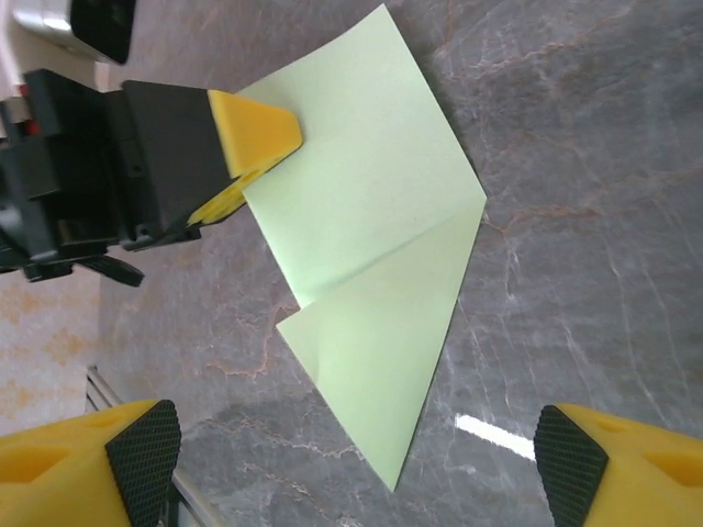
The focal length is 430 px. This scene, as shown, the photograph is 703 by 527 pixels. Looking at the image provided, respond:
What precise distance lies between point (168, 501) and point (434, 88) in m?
0.424

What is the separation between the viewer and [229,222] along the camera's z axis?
0.316 meters

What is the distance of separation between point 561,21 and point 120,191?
0.175 metres

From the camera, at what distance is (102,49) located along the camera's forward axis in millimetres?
188

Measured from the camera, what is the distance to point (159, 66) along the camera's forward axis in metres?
0.449

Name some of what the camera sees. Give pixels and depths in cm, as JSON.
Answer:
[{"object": "paper", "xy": [375, 264], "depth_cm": 18.6}]

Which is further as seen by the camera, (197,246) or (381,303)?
(197,246)

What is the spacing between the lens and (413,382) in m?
0.180

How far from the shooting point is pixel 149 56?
0.478 m

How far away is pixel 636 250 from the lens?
12.1 cm

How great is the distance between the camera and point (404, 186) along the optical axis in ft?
0.588

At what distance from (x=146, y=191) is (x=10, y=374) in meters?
0.641

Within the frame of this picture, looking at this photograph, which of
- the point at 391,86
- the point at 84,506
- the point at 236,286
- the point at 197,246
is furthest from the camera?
the point at 197,246

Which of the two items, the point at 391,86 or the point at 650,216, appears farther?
the point at 391,86

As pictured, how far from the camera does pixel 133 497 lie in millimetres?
77

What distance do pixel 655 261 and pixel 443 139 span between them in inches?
3.40

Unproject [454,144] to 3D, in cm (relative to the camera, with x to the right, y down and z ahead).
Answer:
(3.8, -4.5, 16.8)

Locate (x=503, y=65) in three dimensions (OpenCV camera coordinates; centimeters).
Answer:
(5.3, -7.0, 15.3)
